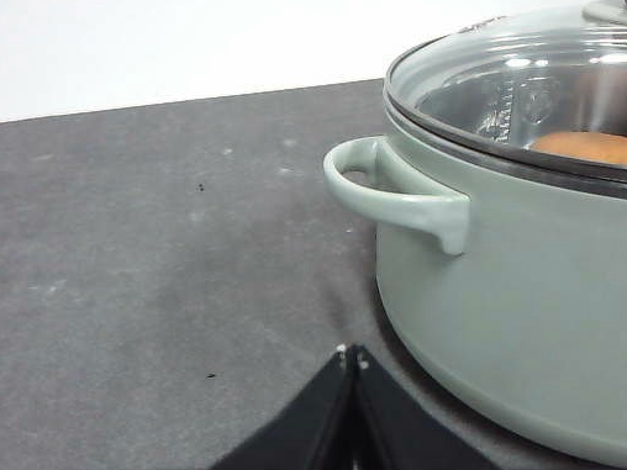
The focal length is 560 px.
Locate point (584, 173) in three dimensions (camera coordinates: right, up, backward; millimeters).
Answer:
(83, 19, -168)

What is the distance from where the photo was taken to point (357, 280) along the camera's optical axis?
0.375 m

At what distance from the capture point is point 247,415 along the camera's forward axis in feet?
0.931

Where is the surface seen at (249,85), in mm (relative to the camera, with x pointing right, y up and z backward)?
(-85, 202, -776)

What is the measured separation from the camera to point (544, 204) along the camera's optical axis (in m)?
0.179

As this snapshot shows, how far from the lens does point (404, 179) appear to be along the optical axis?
0.744ft

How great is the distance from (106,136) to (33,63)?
147 millimetres

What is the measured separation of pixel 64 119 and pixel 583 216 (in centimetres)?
69.0

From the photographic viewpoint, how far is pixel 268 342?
0.330 m

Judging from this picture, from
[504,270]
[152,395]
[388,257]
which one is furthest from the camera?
[152,395]

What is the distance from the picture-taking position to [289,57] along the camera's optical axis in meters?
0.770

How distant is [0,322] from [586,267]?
345mm

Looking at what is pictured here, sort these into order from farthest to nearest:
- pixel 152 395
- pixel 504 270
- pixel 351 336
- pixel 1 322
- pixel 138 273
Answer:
pixel 138 273 > pixel 1 322 > pixel 351 336 > pixel 152 395 > pixel 504 270

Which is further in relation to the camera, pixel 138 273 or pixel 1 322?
pixel 138 273

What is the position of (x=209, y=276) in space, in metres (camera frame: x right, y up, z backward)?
(-0.072, -0.029, -0.395)

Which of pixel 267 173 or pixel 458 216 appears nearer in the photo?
pixel 458 216

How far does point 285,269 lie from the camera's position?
0.395 m

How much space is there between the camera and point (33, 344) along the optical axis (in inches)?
13.60

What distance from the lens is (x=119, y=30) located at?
710 mm

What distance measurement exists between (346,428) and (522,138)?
0.272m

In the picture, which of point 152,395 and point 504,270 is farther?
point 152,395

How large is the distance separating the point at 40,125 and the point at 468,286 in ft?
2.122

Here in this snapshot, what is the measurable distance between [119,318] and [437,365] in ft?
0.683
